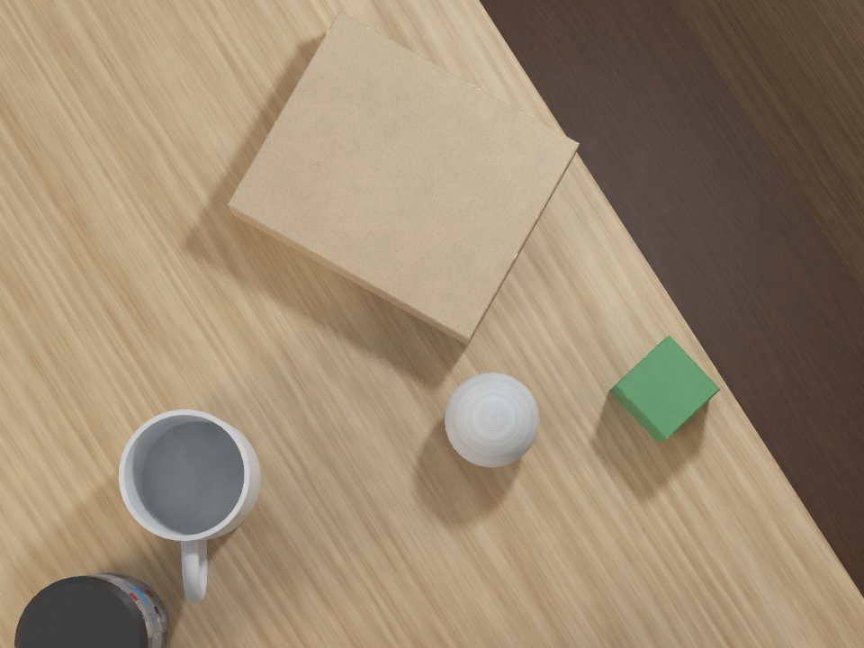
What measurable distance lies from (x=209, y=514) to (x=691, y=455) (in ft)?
0.973

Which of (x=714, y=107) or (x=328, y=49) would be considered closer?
(x=328, y=49)

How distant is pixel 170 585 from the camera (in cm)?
123.8

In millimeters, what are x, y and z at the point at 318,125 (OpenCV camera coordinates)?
(-69, -120, 1226)

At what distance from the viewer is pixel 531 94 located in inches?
49.97

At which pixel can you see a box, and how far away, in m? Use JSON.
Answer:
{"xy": [403, 177], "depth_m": 1.223}

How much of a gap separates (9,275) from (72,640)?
251 millimetres

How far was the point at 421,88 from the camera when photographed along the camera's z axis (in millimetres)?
1229

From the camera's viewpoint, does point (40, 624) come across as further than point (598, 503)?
No

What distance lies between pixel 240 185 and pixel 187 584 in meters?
0.240

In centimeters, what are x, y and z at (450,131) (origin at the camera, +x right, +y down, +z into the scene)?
(1.1, -11.6, 122.6)

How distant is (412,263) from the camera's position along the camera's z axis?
3.996ft

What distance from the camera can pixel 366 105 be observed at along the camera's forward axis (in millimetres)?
1228

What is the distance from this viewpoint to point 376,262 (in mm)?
1218

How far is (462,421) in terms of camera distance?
47.18 inches

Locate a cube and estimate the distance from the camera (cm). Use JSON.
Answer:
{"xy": [664, 390], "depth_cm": 120.6}

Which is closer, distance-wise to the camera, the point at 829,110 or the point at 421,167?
the point at 421,167

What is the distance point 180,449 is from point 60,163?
7.62 inches

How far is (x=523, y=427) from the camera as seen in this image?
3.931 feet
